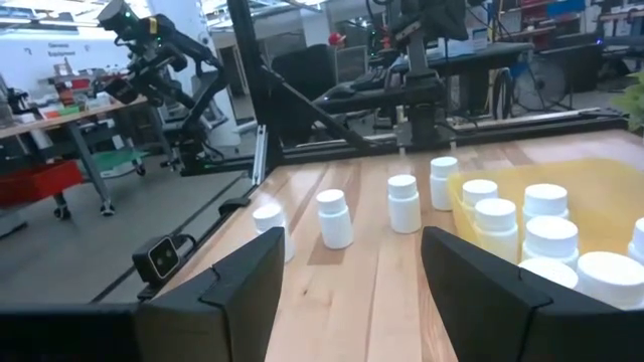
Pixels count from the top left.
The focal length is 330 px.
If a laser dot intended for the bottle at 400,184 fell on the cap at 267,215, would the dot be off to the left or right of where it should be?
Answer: left
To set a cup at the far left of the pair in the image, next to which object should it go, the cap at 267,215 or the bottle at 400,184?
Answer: the cap
